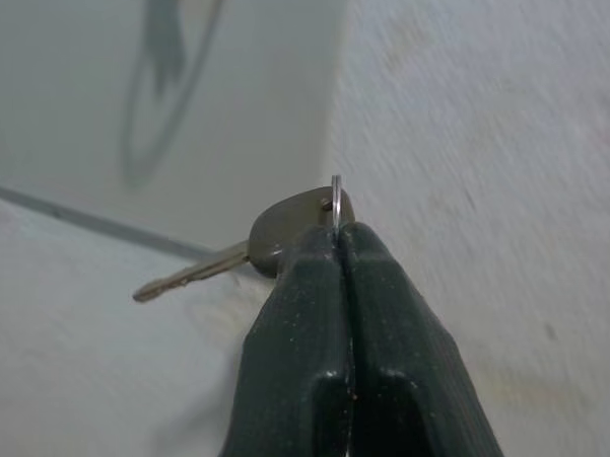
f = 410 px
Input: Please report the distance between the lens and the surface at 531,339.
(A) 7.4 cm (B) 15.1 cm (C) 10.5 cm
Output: B
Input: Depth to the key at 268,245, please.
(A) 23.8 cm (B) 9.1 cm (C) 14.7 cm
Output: C
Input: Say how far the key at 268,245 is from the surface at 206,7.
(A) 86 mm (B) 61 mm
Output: A
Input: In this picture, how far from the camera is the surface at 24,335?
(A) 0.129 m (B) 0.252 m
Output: B
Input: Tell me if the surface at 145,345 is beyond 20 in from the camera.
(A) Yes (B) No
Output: B
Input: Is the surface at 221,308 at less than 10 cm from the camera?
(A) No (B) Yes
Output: A
